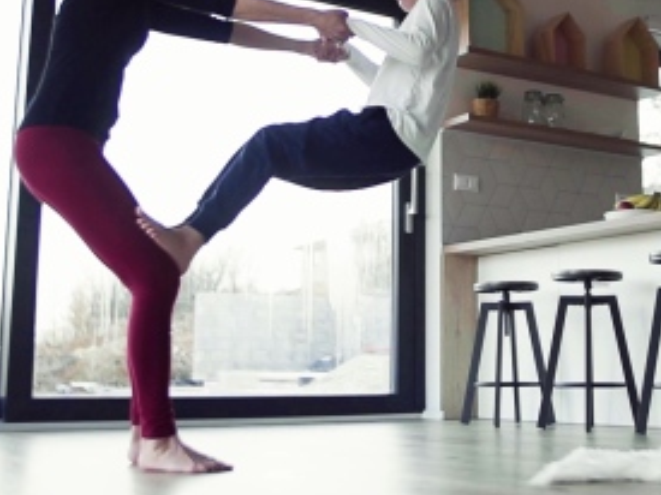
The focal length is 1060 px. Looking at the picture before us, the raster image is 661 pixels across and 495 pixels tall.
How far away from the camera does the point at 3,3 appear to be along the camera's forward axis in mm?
4731

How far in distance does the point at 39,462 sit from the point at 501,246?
278cm

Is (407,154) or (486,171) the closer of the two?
(407,154)

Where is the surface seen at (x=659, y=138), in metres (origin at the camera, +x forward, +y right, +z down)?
(6.80, 2.19, -0.72)

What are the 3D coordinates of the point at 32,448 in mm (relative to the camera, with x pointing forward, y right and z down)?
(3473, -914, 619)

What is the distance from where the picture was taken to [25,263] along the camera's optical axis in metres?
4.51

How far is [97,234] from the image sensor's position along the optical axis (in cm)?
247

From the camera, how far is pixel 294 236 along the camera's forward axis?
5.25 m

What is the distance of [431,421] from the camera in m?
5.02

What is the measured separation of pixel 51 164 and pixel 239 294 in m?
2.62

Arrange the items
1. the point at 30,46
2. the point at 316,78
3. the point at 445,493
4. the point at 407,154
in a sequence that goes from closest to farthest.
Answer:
the point at 445,493, the point at 407,154, the point at 30,46, the point at 316,78

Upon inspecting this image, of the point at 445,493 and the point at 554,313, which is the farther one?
the point at 554,313

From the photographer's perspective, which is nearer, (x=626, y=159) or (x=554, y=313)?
(x=554, y=313)

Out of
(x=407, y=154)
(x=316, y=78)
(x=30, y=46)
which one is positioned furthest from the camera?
(x=316, y=78)

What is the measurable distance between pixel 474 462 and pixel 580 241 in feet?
7.63

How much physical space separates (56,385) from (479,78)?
267 centimetres

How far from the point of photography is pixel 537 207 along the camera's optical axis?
5.82 metres

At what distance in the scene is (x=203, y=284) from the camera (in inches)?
197

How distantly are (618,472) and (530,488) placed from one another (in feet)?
0.70

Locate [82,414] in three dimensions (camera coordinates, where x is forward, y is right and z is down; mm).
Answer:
(4598, -1012, 688)

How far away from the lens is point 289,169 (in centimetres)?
270

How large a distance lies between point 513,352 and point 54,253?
6.63ft

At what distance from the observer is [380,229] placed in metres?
5.54
